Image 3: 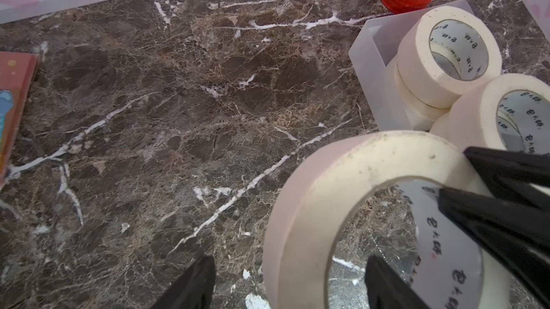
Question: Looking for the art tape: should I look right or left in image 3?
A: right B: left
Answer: A

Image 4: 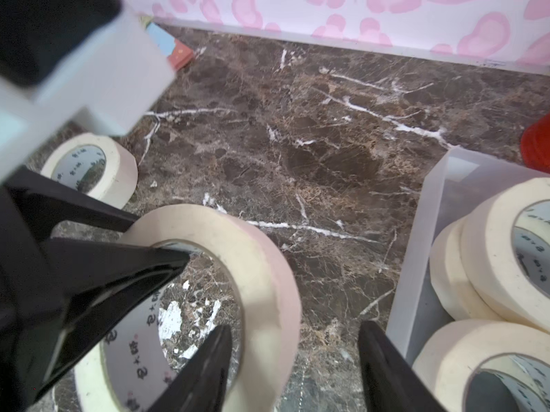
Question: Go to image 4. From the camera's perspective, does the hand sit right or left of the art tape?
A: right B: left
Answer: B

